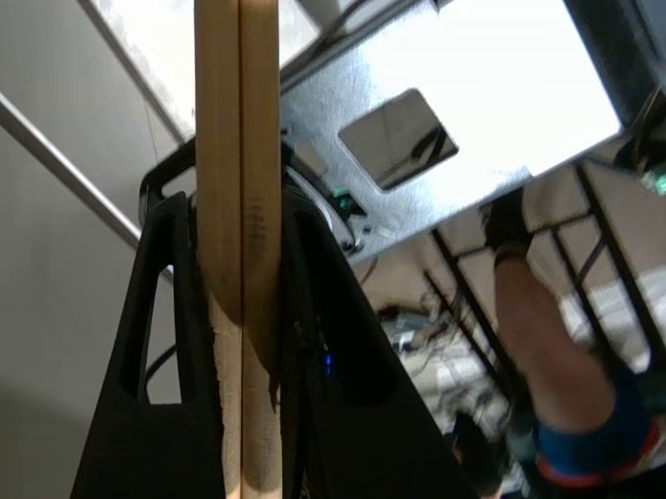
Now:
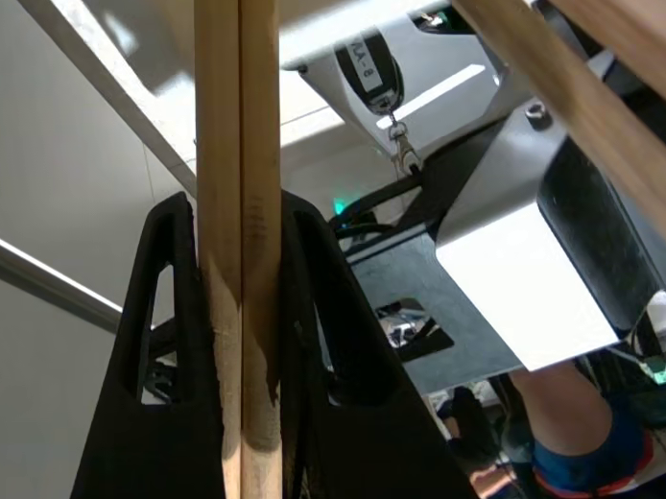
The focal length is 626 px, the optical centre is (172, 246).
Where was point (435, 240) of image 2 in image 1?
[436, 2]
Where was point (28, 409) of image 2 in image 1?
[29, 253]
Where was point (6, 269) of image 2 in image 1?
[13, 133]
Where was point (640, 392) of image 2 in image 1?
[644, 374]
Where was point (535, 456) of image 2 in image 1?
[539, 441]
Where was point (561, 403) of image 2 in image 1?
[564, 372]
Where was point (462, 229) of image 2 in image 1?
out of view
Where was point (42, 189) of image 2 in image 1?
[51, 90]
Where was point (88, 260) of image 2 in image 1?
[93, 165]
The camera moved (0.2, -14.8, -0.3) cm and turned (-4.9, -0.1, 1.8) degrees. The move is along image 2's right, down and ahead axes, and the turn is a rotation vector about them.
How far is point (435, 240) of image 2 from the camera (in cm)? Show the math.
Match in image 1: (436, 2)
Lens distortion: small
Corrected for the turn = (436, 2) rotated by (4.9, 0.1, -1.8) degrees = (439, -71)
Parallax in y = -71 - 240 = -311 px
Pixels from centre = -71 - 246 = -317 px
Depth = (focal length * move down - pixels from centre * move ahead) / parallax = (626 * (-14.8) - (-317) * (-0.3)) / (-311) = (-9264.8 - 95.1) / (-311) = -9359.9 / (-311) = 30.1 cm
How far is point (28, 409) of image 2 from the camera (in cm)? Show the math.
Match in image 1: (29, 253)
Lens distortion: small
Corrected for the turn = (29, 253) rotated by (4.9, 0.1, -1.8) degrees = (29, 204)
Parallax in y = 204 - 409 = -205 px
Pixels from centre = 204 - 246 = -42 px
Depth = (focal length * move down - pixels from centre * move ahead) / parallax = (626 * (-14.8) - (-42) * (-0.3)) / (-205) = (-9264.8 - 12.6) / (-205) = -9277.4 / (-205) = 45.3 cm
